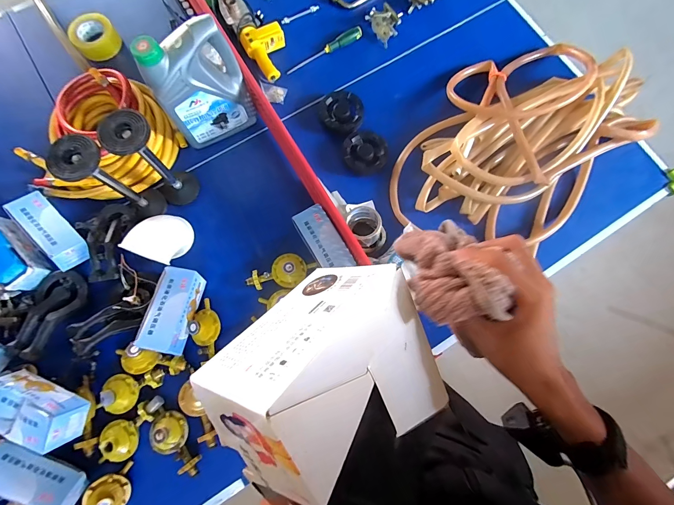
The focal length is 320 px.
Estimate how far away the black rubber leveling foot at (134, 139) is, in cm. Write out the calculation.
Edges: (104, 117), (198, 195)
Physical span ≈ 28.1 cm
Apparent span = √((198 − 104)² + (195 − 117)²) = 122 px
Depth = focal length × physical span ÷ apparent span = 320 × 28.1 ÷ 122 = 73.7 cm
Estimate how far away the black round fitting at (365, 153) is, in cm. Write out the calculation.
Edges: (342, 152), (388, 152)
Physical span ≈ 12.3 cm
Apparent span = 388 − 342 = 46 px
Depth = focal length × physical span ÷ apparent span = 320 × 12.3 ÷ 46 = 85.6 cm
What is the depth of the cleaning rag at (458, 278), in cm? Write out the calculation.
Edges: (409, 285), (514, 286)
Physical span ≈ 9.9 cm
Apparent span = √((514 − 409)² + (286 − 285)²) = 105 px
Depth = focal length × physical span ÷ apparent span = 320 × 9.9 ÷ 105 = 30.2 cm
